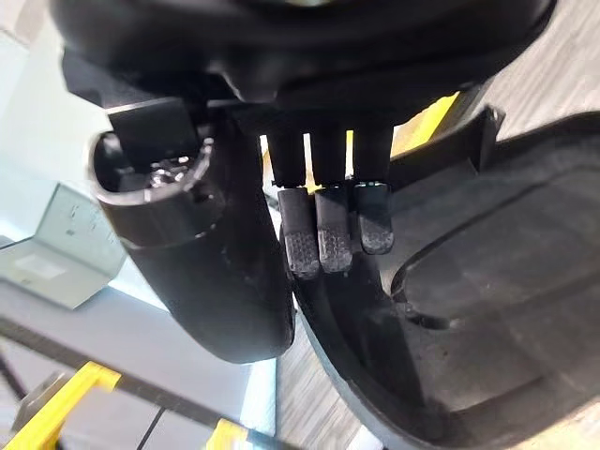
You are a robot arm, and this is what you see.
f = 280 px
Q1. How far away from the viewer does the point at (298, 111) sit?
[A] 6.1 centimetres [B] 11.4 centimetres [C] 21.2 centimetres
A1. [A] 6.1 centimetres

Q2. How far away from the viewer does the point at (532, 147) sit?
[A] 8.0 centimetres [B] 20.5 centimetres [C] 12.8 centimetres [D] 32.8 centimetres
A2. [B] 20.5 centimetres

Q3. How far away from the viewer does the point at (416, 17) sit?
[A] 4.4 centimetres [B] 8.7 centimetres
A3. [A] 4.4 centimetres

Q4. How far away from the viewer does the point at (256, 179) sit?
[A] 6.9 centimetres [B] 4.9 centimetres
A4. [A] 6.9 centimetres

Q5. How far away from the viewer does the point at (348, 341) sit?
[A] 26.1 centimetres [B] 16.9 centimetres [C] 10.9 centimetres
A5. [C] 10.9 centimetres

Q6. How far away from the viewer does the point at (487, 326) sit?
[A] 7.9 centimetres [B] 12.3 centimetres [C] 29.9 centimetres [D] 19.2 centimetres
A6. [B] 12.3 centimetres

